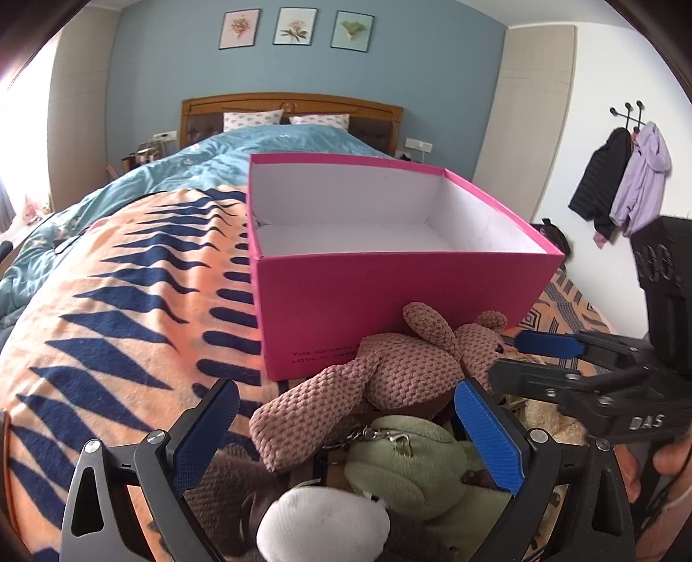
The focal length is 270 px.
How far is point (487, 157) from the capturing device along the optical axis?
6.155 feet

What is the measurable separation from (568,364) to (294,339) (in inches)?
12.36

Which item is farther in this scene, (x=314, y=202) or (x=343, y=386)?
(x=314, y=202)

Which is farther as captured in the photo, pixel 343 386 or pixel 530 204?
pixel 530 204

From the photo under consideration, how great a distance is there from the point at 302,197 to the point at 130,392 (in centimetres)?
28.8

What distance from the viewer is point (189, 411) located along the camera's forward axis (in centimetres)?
7.5

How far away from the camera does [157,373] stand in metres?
0.16

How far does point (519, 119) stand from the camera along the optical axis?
1.39 m

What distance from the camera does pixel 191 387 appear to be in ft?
0.52

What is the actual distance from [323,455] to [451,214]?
1.200ft

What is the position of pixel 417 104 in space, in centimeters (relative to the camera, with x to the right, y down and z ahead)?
(56.1, -163.2, 167.1)

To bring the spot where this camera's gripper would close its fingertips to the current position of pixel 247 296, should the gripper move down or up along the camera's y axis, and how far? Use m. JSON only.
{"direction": "up", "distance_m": 0.043}

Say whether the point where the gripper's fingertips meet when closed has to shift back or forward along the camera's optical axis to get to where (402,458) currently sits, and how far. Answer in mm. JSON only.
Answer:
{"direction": "back", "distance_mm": 25}

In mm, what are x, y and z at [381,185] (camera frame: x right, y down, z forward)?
(45, -160, 330)

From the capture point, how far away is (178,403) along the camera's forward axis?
0.491 ft

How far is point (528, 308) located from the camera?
10.00 inches

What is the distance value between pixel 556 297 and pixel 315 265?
0.43 m

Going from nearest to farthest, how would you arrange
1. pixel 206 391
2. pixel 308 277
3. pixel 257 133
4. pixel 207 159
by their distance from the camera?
1. pixel 308 277
2. pixel 206 391
3. pixel 207 159
4. pixel 257 133

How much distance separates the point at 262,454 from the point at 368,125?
2.17m

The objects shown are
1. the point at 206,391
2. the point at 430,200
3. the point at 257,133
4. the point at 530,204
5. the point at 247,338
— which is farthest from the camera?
the point at 530,204

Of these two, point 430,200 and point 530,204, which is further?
point 530,204

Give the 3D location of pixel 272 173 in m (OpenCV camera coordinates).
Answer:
(-0.091, -0.160, 0.286)

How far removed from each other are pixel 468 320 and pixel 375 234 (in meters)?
0.20

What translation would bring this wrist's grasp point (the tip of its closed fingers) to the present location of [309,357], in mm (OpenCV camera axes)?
(-25, -1, 41)

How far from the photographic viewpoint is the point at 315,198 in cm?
32.3

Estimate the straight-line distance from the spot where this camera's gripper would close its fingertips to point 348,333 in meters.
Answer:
0.04

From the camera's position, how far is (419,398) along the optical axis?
14.5 cm
